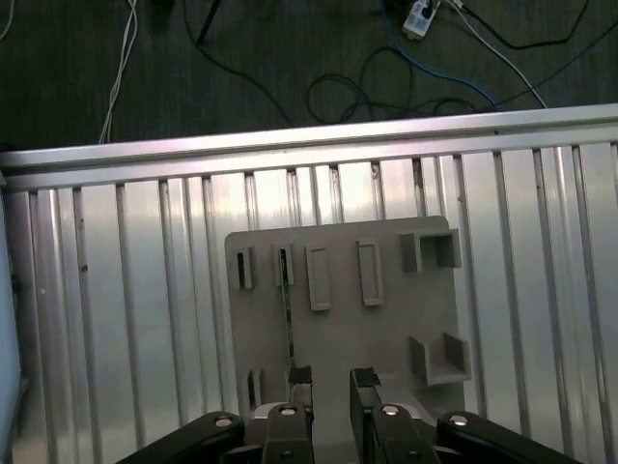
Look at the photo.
Operator: distance the grey holder plate at pixel column 386, row 338 and the slatted bench at pixel column 116, row 290
I need it in centimetres. No need to be exact.
Robot: 25 cm.
Operator: what is distance between the spot at pixel column 137, row 113 and the spot at pixel column 21, row 147
I need it in centimetres. No need to be exact.
Robot: 37 cm.
Operator: What's the distance to the grey holder plate at pixel column 386, row 338 from the camera position in centimetres? No need to be exact.
Robot: 35 cm.
Operator: Please tell me the depth of the slatted bench at pixel column 116, row 290 as seen from the camera. I need it in centimetres. No need to be exact.
Robot: 35 cm.
Operator: Pick the nearer of the spot at pixel column 492, row 231 and the spot at pixel column 482, row 443.
Robot: The spot at pixel column 482, row 443.
Operator: Checking: how far is the spot at pixel column 21, row 147 from my camera right now in centimetres? No need to be exact.
Robot: 117 cm.
